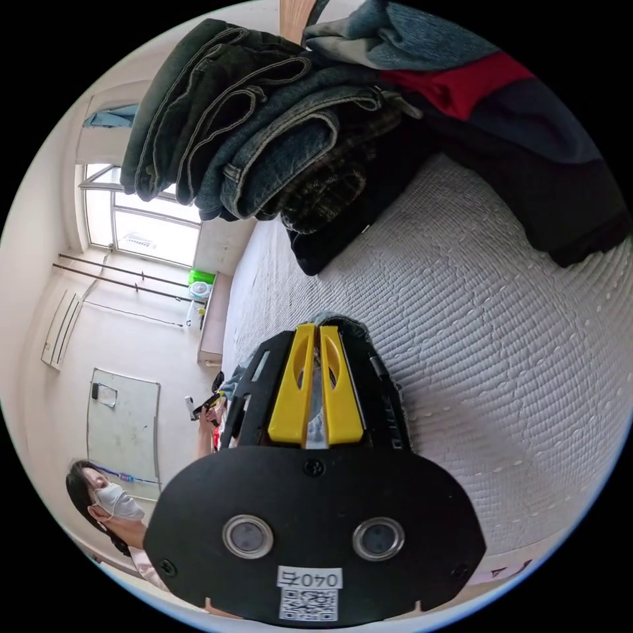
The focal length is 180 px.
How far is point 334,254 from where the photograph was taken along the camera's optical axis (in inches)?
14.08

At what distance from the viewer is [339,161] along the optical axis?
7.80 inches

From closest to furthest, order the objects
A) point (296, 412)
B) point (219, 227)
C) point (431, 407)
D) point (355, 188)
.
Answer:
point (296, 412), point (431, 407), point (355, 188), point (219, 227)

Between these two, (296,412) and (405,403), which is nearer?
(296,412)

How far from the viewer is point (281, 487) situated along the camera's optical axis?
39 mm

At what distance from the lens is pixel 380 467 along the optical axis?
43 mm

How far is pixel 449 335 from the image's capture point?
0.516 feet

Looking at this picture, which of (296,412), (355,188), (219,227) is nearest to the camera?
(296,412)

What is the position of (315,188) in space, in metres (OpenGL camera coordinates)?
(0.001, 0.201, -0.233)

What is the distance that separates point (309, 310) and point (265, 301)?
0.417 meters

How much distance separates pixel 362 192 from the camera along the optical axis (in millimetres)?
238

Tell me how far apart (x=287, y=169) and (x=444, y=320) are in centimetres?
22.8

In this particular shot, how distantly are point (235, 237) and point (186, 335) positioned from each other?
138.2cm

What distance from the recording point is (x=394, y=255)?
239 mm

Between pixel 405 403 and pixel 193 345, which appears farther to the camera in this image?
pixel 193 345

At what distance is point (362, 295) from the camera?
0.925 ft

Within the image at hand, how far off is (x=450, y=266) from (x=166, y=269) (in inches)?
126.12

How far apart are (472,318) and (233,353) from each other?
4.383ft

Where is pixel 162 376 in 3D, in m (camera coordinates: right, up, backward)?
(-1.753, -0.605, -1.664)

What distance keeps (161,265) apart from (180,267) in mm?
307

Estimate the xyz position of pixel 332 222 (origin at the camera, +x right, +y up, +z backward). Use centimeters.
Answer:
(3.1, 17.2, -28.8)

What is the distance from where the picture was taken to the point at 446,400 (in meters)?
0.144

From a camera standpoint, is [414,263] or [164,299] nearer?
[414,263]
